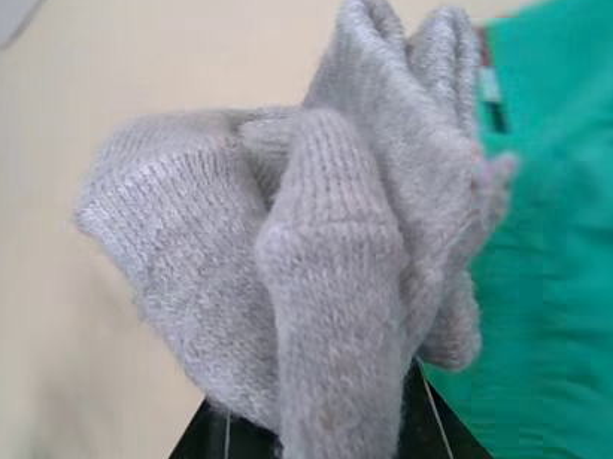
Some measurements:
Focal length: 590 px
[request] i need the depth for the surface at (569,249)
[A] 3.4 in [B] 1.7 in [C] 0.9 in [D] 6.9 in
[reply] [D]
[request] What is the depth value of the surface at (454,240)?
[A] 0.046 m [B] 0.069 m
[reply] [B]
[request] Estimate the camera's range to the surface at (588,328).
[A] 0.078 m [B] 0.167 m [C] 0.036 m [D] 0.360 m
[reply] [B]
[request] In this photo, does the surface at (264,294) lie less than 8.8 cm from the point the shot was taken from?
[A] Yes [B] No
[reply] [A]
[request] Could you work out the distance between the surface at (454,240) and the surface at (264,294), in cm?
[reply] 2.3 cm
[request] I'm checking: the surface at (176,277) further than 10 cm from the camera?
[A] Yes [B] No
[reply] [B]
